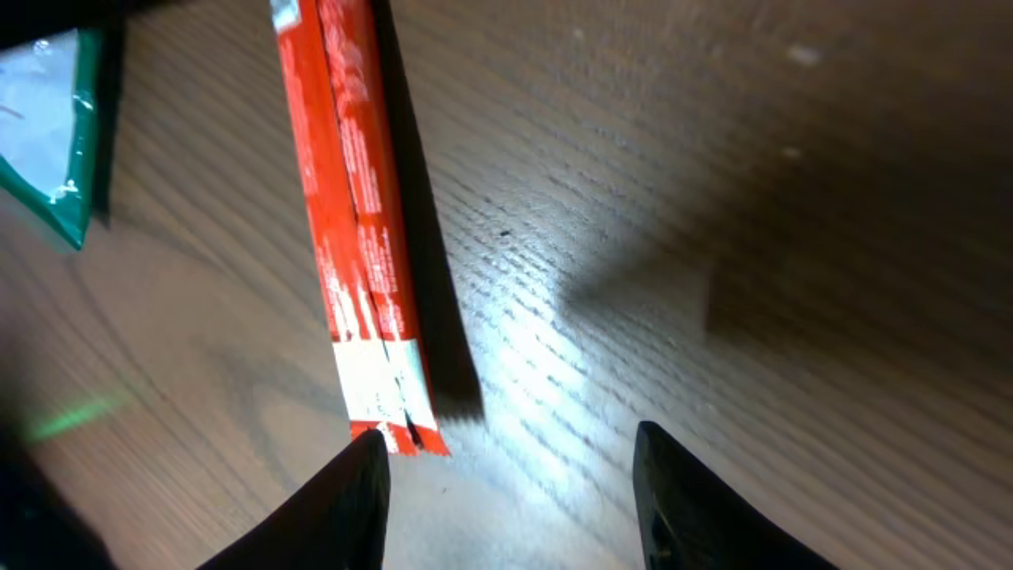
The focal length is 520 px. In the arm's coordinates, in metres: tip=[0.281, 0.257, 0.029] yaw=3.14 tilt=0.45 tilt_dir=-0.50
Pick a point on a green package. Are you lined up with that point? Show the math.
Green package: at (51, 136)
Where the gripper would land: (566, 385)
Error right in the picture ≈ -0.179 m
Error up in the picture ≈ 0.064 m
Picture right, in the arm's axes = (cos(yaw), sin(yaw)) = (cos(3.14), sin(3.14)) = (-1.000, 0.002)
Picture up, in the arm's axes = (-sin(yaw), cos(yaw)) = (-0.002, -1.000)
Move = error right · picture right + error up · picture up = -0.179 · (-1.000, 0.002) + 0.064 · (-0.002, -1.000) = (0.179, -0.064) m
New position = tip + move = (0.281, 0.257) + (0.179, -0.064) = (0.460, 0.193) m
Distance to move = √(0.179² + (-0.064)²) = 0.190 m
Lined up (within 0.02 m)? 0.190 ≥ 0.02, so no
